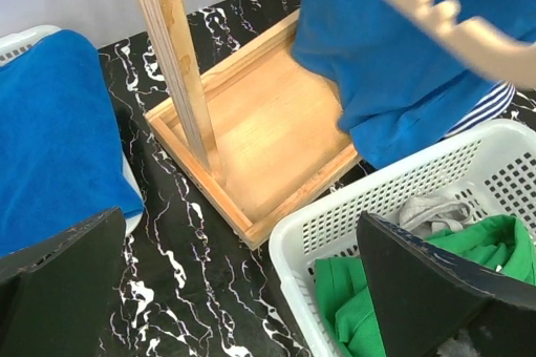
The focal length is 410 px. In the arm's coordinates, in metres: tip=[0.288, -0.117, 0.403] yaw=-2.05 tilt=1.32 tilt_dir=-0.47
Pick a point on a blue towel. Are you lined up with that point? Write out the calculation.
Blue towel: pixel (3, 153)
Spot straight below the gripper: (253, 323)
Offset right in the image ≈ -0.293 m
Offset up in the image ≈ 0.173 m
Image right, in the arm's axes = (cos(yaw), sin(yaw)) = (cos(-2.05), sin(-2.05)) = (-0.461, -0.887)
Image up, in the arm's axes = (-sin(yaw), cos(yaw)) = (0.887, -0.461)
Move = offset right × image right + offset up × image up = -0.293 × (-0.461, -0.887) + 0.173 × (0.887, -0.461) = (0.289, 0.180) m
New position = tip + move = (0.288, -0.117) + (0.289, 0.180) = (0.577, 0.063) m
Length of the move = √(0.289² + 0.180²) = 0.340 m
Lined up (within 0.02 m)? 0.340 ≥ 0.02, so no
